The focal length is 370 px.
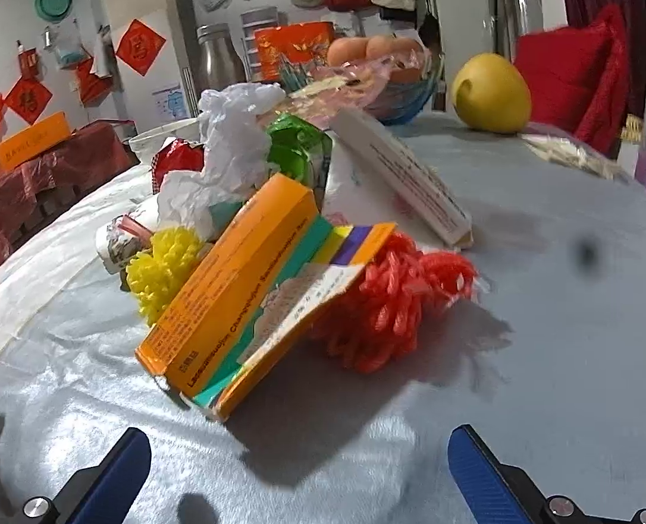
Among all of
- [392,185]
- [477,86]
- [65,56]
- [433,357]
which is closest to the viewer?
[433,357]

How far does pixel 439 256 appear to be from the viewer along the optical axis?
0.463 ft

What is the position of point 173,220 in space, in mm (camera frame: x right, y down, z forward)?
(-75, -23, 174)

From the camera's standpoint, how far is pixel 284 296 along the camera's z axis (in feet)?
0.456

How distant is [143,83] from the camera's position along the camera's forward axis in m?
1.953

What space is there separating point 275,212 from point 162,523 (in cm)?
12.0

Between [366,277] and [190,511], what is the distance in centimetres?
10.0

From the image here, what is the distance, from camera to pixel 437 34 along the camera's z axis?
1.723 meters

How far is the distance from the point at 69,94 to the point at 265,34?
1.520 meters

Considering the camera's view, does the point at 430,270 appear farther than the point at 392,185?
No

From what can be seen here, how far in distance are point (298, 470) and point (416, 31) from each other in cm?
225.1

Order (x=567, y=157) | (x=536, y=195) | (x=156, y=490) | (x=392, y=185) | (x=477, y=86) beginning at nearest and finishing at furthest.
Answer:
1. (x=156, y=490)
2. (x=392, y=185)
3. (x=536, y=195)
4. (x=567, y=157)
5. (x=477, y=86)

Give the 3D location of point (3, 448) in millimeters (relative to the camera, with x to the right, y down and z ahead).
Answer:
(-149, 78, 103)

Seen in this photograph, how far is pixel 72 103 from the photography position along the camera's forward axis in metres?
2.010

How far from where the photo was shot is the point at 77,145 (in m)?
1.309

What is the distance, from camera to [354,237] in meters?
0.150

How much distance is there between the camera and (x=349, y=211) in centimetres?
18.0

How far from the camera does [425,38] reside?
1766 millimetres

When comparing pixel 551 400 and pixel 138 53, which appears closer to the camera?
pixel 551 400

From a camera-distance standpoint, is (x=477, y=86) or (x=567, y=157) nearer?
(x=567, y=157)

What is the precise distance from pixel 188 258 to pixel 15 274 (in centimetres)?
26.7

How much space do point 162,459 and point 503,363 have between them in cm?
13.1

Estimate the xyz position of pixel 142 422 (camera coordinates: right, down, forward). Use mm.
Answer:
(-70, 59, 118)
